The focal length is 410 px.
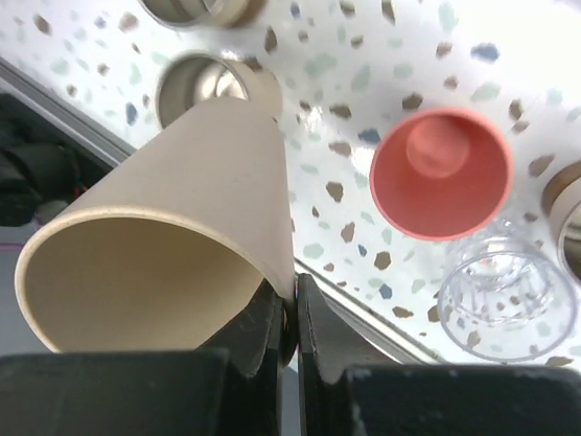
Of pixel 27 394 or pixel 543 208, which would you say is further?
pixel 543 208

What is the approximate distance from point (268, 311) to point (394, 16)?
28.3 centimetres

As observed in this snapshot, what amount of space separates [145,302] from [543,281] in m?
0.320

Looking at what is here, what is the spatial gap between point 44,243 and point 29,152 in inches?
13.57

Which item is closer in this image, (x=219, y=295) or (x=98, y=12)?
(x=219, y=295)

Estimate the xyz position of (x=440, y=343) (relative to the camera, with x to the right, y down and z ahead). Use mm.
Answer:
(143, 120, 385)

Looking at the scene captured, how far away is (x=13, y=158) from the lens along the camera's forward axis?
38.6cm

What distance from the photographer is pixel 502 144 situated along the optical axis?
0.219 metres

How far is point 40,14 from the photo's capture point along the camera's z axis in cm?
40.9

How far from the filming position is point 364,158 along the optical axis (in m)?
0.352

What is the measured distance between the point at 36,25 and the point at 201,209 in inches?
16.85

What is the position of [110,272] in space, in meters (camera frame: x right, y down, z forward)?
(-0.068, 0.021, 0.155)

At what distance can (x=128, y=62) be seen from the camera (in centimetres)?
39.5

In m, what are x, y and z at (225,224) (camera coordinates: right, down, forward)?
(-0.017, 0.002, 0.109)

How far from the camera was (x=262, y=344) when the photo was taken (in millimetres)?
82

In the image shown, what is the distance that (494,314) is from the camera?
0.358 metres

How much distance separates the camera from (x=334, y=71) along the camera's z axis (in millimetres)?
337

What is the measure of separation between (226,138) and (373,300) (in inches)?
10.88

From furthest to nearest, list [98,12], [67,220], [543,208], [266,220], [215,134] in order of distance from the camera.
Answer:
[98,12], [543,208], [215,134], [266,220], [67,220]

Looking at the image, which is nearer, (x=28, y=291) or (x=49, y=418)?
(x=49, y=418)

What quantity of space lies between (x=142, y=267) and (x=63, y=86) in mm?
349

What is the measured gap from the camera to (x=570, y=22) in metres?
0.277

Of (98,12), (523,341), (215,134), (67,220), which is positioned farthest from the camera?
(98,12)
